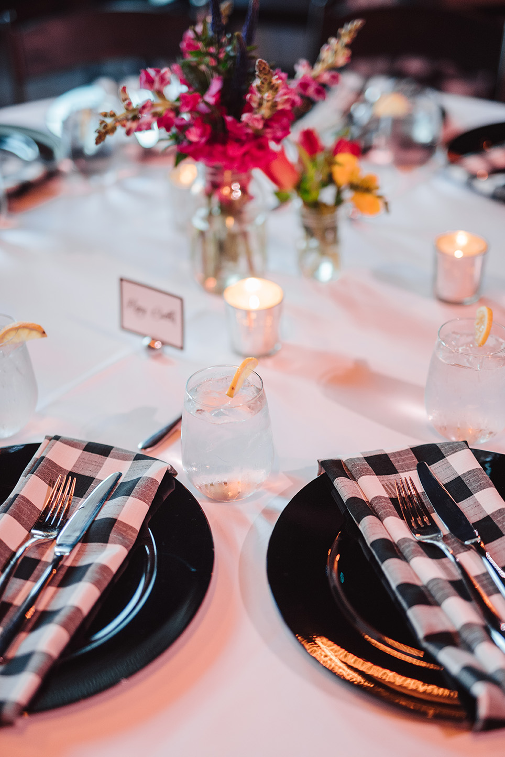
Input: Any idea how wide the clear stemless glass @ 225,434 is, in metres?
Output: About 0.076 metres.
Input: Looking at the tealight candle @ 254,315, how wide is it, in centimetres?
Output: About 5.6 centimetres.
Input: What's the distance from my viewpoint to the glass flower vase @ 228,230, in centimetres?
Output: About 107.0 centimetres.
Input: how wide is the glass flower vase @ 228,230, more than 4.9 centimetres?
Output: Yes.
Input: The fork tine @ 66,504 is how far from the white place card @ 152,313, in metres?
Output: About 0.287 metres.
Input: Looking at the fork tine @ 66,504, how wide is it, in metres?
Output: About 0.004 metres.
